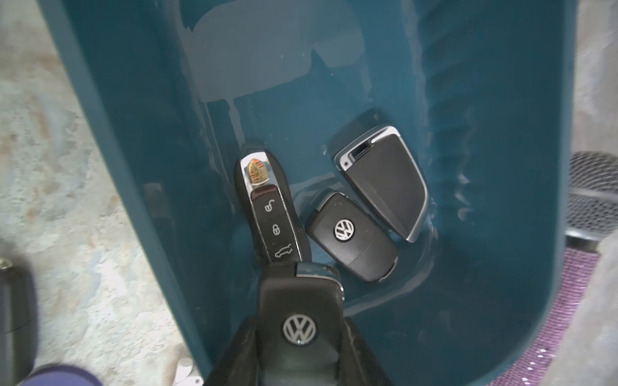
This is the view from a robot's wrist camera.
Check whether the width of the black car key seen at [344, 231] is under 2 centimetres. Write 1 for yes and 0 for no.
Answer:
0
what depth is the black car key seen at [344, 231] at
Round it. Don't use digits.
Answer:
Thirteen centimetres
